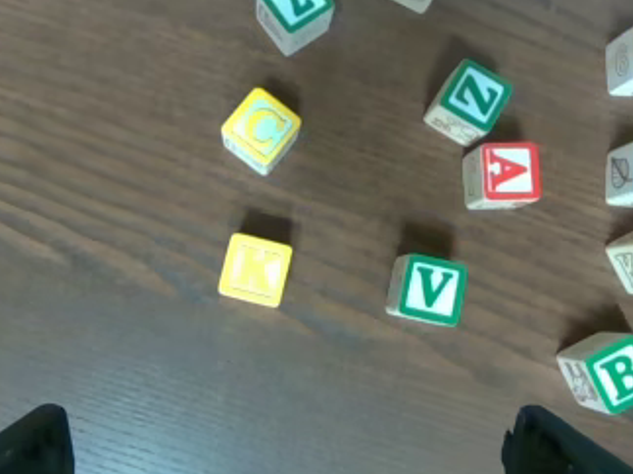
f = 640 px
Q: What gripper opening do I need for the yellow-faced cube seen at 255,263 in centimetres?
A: 3.0 cm.
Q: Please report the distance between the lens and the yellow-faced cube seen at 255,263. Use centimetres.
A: 30.7 cm.
